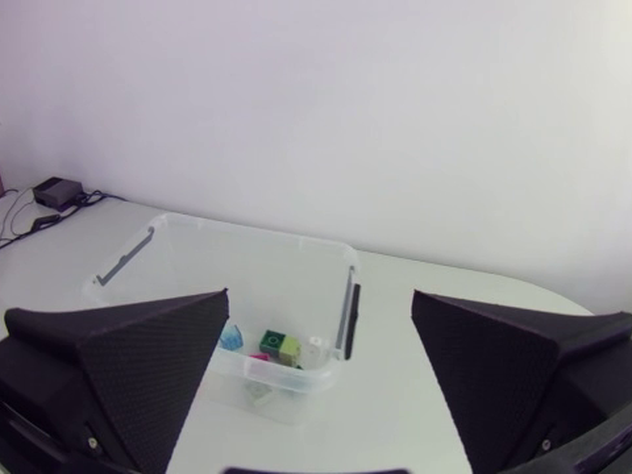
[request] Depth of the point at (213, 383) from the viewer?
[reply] about 364 millimeters
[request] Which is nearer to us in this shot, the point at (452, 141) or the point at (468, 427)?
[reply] the point at (468, 427)
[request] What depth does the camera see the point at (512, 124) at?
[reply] about 445 millimeters
